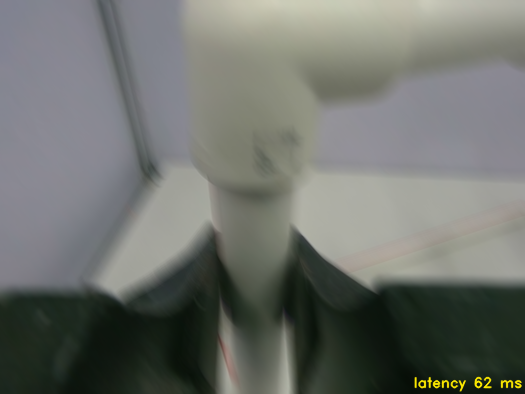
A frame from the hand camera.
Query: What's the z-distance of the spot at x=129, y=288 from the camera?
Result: It's about 467 mm away.
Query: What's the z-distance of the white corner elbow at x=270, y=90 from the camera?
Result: About 69 mm.
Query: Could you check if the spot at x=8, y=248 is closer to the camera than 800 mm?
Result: Yep.
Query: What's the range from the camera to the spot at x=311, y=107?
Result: The depth is 76 mm.
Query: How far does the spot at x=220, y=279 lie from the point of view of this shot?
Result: Looks like 114 mm.
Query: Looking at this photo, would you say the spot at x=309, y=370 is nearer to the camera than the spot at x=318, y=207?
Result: Yep.
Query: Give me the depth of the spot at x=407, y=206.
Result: Looks like 609 mm.
